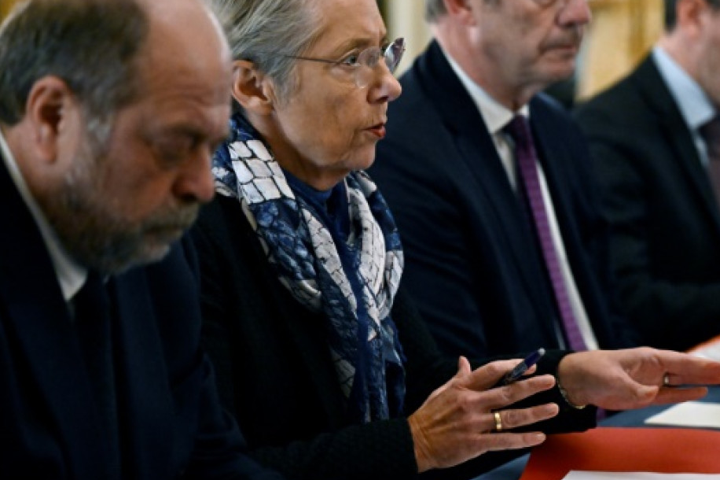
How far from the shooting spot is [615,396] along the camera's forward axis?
4.47 meters

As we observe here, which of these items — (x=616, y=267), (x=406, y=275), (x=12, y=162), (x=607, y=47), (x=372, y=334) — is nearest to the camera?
(x=12, y=162)

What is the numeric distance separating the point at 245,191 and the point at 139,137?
1.31 meters

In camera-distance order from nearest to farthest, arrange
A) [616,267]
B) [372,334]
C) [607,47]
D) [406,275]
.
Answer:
[372,334] < [406,275] < [616,267] < [607,47]

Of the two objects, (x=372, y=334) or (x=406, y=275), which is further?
(x=406, y=275)

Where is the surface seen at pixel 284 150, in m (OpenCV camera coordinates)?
(-0.13, -0.15, 4.64)

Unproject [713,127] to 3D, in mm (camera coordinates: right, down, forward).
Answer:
(1058, -335, 8048)

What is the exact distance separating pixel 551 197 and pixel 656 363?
6.79 feet

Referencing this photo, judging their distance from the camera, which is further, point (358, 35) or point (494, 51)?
point (494, 51)

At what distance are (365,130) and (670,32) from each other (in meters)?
3.84

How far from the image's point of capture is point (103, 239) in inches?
125

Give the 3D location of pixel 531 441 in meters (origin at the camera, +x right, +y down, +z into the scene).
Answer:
(0.26, 0.30, 4.07)

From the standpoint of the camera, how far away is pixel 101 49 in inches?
119

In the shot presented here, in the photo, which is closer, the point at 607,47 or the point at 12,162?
the point at 12,162

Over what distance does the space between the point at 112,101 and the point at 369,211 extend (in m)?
1.84

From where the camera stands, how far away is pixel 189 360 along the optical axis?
3735 millimetres

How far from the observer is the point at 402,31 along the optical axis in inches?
556

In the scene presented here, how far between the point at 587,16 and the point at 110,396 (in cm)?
370

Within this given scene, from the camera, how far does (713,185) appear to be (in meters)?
7.91

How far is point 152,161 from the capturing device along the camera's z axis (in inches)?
123

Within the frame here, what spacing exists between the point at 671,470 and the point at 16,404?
1.52 meters

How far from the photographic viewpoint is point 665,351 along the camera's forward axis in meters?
4.42

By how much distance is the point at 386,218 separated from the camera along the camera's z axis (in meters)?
4.95
